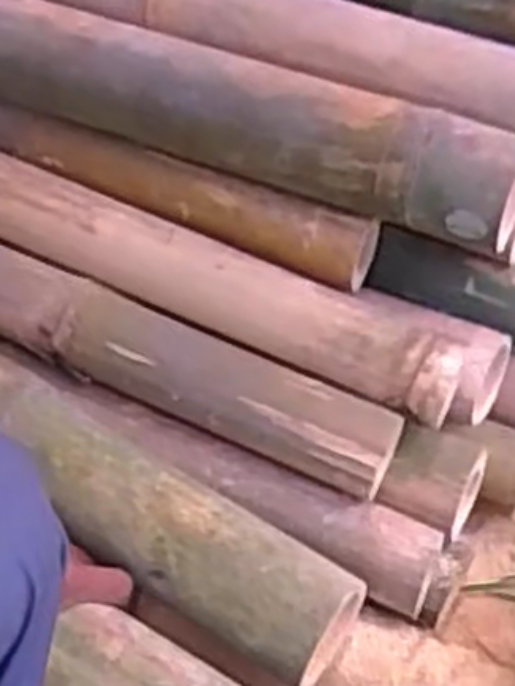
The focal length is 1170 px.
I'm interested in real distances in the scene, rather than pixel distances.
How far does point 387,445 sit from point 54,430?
0.195 meters

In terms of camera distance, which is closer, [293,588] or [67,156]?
[293,588]

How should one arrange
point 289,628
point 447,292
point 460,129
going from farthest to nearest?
point 447,292 → point 460,129 → point 289,628

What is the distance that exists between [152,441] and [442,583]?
0.205m

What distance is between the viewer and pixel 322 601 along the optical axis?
64.0 cm

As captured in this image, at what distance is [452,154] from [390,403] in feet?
0.477

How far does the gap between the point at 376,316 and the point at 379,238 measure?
0.244 ft

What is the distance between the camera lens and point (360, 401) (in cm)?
69.9

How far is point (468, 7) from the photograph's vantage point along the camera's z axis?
75.1cm

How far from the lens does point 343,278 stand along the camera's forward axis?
0.740 m

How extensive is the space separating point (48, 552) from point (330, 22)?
460 mm

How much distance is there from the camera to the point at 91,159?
0.798 meters

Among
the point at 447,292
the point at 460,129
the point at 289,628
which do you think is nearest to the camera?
the point at 289,628

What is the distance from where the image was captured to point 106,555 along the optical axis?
0.662 m

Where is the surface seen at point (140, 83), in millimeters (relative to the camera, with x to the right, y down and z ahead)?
(-74, -161, 747)

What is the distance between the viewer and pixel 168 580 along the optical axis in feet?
2.162

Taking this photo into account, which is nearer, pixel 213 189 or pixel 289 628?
pixel 289 628

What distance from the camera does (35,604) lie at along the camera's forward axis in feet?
1.341

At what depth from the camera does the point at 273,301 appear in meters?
0.724

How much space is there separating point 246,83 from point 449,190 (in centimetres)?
14.6

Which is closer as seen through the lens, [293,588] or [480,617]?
[293,588]

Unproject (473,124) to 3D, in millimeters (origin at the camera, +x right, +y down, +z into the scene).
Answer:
(124, -125, 705)

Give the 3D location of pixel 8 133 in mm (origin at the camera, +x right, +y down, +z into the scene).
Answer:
(-173, -144, 819)
